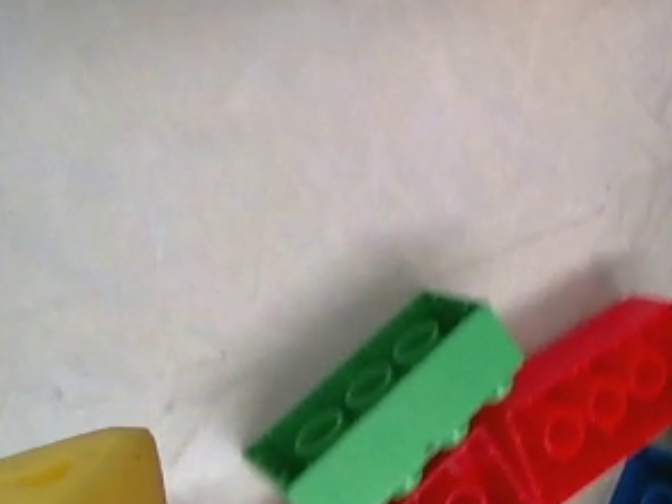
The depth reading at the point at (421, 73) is 23.9 centimetres.
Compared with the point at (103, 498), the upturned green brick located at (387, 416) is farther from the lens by 12.3 centimetres.
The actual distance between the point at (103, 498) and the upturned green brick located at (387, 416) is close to 12.8 centimetres.
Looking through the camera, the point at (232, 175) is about 22.1 centimetres away.
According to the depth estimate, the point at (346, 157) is 23.2 centimetres from the camera.
